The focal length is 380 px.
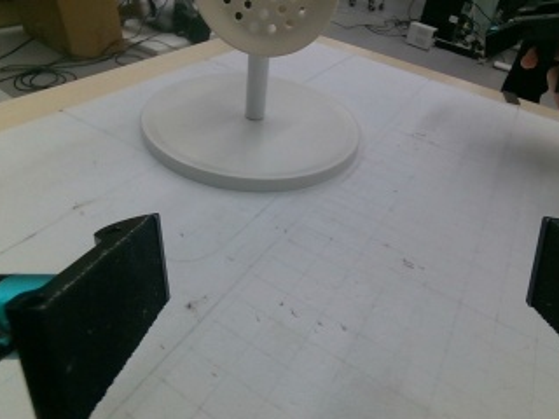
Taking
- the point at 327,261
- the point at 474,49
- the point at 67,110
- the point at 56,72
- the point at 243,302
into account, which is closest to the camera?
the point at 243,302

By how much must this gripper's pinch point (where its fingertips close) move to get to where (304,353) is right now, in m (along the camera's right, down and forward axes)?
(-0.006, 0.069, 0.086)

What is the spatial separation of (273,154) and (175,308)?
0.162 m

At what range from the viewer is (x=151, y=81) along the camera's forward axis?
44.5 cm

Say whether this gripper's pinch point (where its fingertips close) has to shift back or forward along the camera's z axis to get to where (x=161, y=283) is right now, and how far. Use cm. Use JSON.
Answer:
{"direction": "back", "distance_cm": 2.0}

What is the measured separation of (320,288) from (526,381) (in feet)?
0.404

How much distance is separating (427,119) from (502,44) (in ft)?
0.361

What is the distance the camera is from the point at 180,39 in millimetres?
2310

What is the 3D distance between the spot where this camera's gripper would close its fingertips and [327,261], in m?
0.143

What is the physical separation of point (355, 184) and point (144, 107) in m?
0.212

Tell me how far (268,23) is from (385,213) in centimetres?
16.9

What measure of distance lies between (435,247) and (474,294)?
0.147 ft

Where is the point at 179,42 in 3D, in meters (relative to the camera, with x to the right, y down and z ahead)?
(-0.587, -0.983, 2.264)

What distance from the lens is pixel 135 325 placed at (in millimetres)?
80

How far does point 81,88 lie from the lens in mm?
413

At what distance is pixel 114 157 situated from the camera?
31.9 cm

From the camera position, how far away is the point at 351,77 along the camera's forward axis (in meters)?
0.528

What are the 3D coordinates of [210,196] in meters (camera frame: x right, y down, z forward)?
(-0.052, -0.010, 0.293)

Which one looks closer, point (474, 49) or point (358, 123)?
point (358, 123)

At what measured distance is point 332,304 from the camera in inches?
8.79

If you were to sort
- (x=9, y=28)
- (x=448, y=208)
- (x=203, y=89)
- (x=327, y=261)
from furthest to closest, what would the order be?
(x=9, y=28)
(x=203, y=89)
(x=448, y=208)
(x=327, y=261)

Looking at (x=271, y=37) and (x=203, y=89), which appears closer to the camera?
(x=271, y=37)

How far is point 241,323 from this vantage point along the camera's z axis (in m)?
0.208

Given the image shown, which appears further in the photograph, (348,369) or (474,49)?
(474,49)

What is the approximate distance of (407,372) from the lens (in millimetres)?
193

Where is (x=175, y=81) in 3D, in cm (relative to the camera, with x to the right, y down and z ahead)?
(-12.0, -15.0, 44.9)

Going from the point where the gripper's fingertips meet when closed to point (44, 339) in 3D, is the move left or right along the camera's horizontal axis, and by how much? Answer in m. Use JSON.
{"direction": "left", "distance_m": 0.053}
